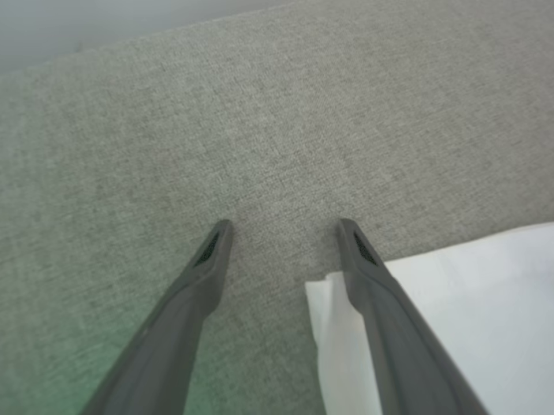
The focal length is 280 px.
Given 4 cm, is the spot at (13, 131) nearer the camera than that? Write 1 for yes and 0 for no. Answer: 0
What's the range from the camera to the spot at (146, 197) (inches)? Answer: 4.0 in
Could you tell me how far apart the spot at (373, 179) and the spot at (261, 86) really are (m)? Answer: 0.061 m
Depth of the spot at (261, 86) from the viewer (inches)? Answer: 4.7 in
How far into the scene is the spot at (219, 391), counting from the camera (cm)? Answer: 8.8 cm
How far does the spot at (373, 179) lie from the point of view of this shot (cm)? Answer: 11.3 cm
